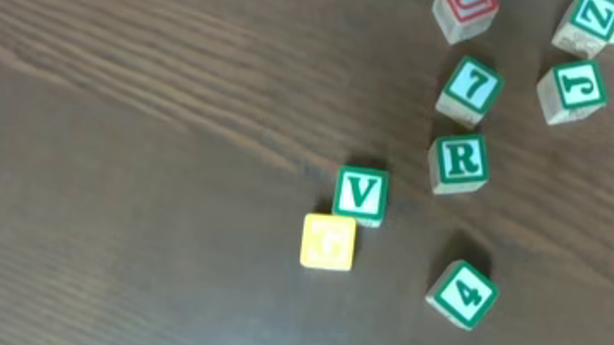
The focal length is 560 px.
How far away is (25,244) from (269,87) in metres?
0.184

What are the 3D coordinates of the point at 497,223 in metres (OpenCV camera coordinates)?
(0.125, 0.033, 0.354)

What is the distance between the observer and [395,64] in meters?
0.382

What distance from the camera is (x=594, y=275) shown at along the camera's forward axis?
0.343 m

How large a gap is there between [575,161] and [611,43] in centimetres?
9.0

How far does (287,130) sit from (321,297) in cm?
11.2

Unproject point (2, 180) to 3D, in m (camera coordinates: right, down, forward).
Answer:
(-0.193, 0.006, 0.382)

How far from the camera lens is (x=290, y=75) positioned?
1.264 feet

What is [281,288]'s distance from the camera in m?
0.354

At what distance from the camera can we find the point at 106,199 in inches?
14.73

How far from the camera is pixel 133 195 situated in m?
0.374

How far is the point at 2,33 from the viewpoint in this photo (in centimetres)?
40.4

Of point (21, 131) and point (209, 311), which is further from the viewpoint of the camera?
point (21, 131)

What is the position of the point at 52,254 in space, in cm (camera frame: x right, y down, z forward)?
(-15.8, 5.2, 36.8)

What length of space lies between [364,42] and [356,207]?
12.3cm

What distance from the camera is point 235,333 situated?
35.0 cm

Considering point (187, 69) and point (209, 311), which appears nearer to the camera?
point (209, 311)

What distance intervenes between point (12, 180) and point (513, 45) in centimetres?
34.2

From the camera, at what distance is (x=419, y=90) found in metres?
0.377

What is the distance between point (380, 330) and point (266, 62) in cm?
19.2

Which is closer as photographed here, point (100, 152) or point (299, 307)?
point (299, 307)
